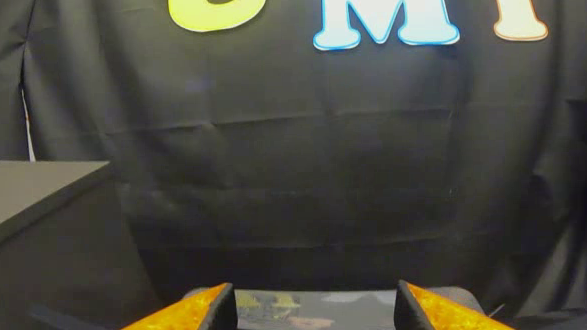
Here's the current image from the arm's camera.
Range to the spot at x=119, y=163? Reply in plain English.
The spot at x=119, y=163 sits about 853 mm away.

What's farther from the viewpoint: the spot at x=403, y=11 or the spot at x=168, y=252? Reply in plain English.
The spot at x=168, y=252 is more distant.

Taking 1000 mm as the threshold, is the spot at x=267, y=155 beyond it from the camera? (yes/no)
no

Camera distance of the spot at x=376, y=155? Reply in plain English.
Around 783 mm.

what depth is the spot at x=367, y=181 at
Reply in plain English.
Approximately 804 mm.

Depth estimate for the spot at x=224, y=154, please. Reply in plain English.
The camera is 842 mm from the spot at x=224, y=154.

Between the spot at x=367, y=181 and the spot at x=403, y=11, how far is it? Reply in plain English.
They're about 496 mm apart.

What distance separates the spot at x=224, y=154 from the spot at x=267, y=155? Reply in plain English.
Best guess: 115 mm.

